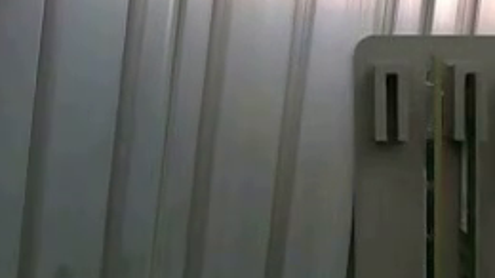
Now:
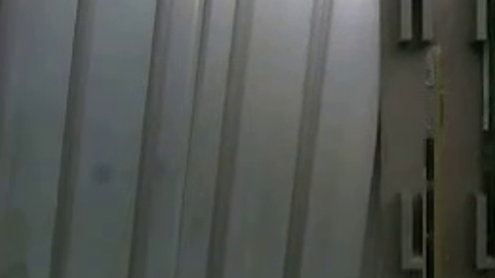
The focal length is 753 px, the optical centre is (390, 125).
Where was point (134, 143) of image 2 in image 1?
[96, 241]
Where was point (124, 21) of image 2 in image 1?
[85, 114]
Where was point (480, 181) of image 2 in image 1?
out of view
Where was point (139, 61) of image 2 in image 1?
[101, 156]
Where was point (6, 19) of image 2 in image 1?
out of view
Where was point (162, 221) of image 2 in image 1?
out of view
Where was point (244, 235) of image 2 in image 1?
out of view
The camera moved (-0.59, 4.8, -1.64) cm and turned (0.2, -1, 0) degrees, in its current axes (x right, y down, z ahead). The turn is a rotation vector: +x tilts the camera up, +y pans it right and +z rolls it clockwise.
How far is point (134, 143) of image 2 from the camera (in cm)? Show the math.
Match in image 1: (96, 241)
Lens distortion: small
Without the rotation = (96, 241) rotated by (-0.2, 1, 0) degrees = (111, 243)
Disparity in y = 243 - 143 = 100 px
Pixels from centre = 243 - 125 = 118 px
Depth = (focal length * move down - pixels from centre * move ahead) / disparity = (753 * 4.8 - 118 * (-1.64)) / 100 = (3614.4 - (-193.52)) / 100 = 3807.92 / 100 = 38.1 cm
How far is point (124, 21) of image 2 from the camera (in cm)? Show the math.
Match in image 1: (85, 114)
Lens distortion: small
Without the rotation = (85, 114) rotated by (-0.2, 1, 0) degrees = (100, 117)
Disparity in y = 117 - 21 = 96 px
Pixels from centre = 117 - 125 = -8 px
Depth = (focal length * move down - pixels from centre * move ahead) / disparity = (753 * 4.8 - (-8) * (-1.64)) / 96 = (3614.4 - 13.12) / 96 = 3601.28 / 96 = 37.5 cm
